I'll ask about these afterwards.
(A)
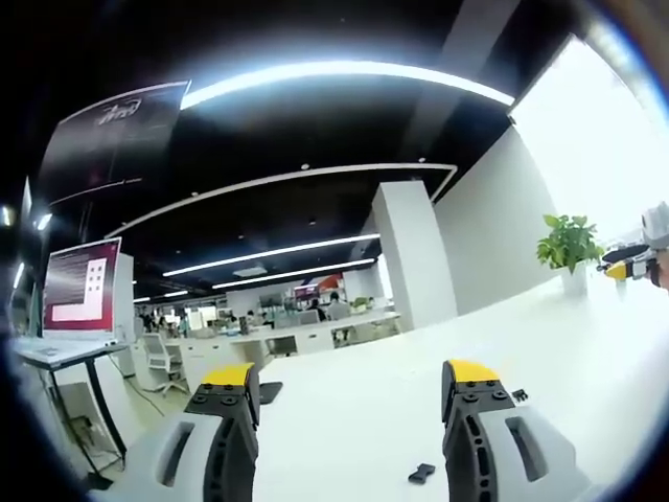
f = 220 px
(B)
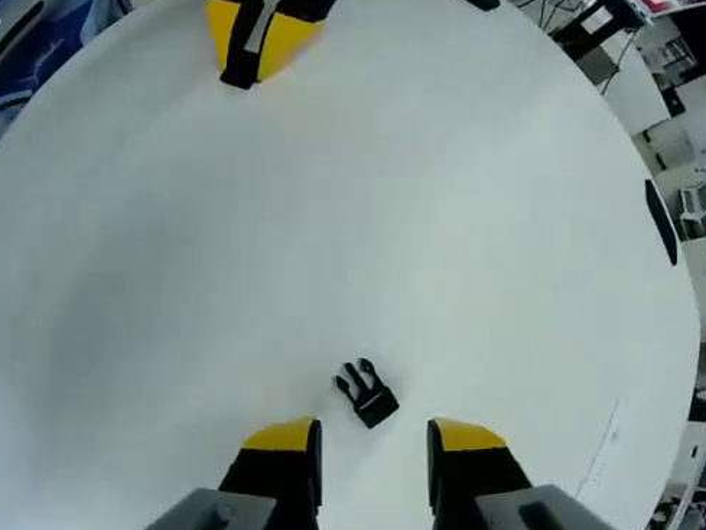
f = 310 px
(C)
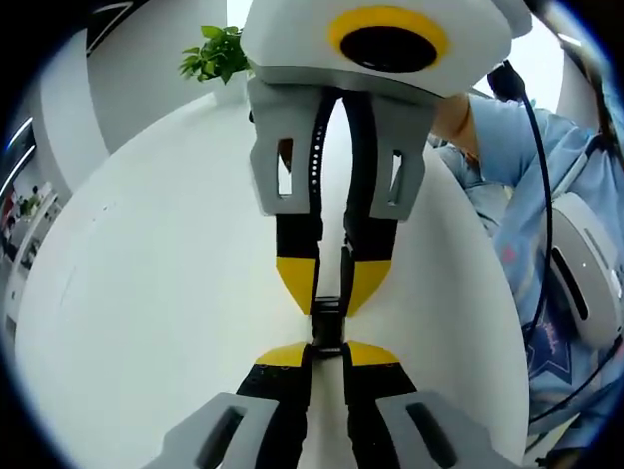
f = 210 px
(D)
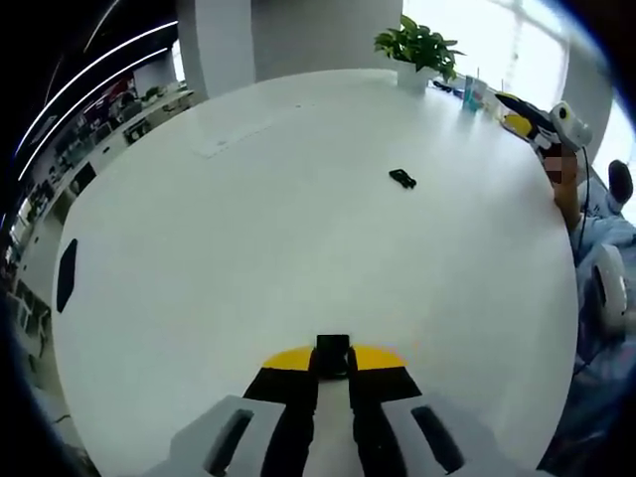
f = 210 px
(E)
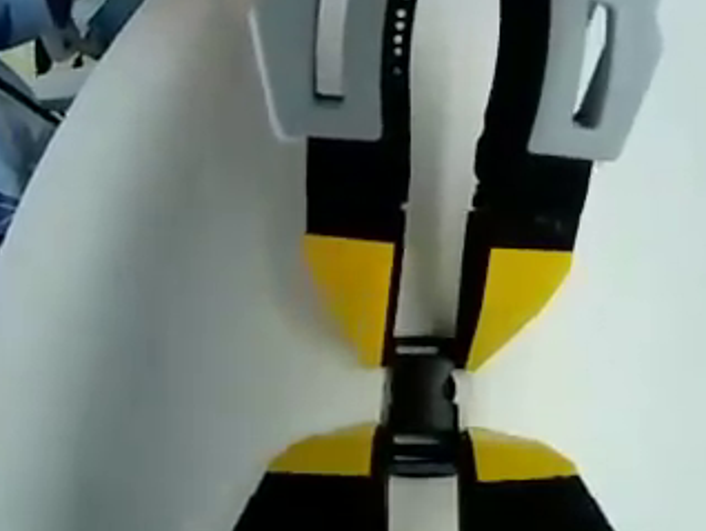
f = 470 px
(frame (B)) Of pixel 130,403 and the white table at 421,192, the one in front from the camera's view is pixel 130,403.
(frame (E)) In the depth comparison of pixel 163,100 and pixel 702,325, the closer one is pixel 702,325.
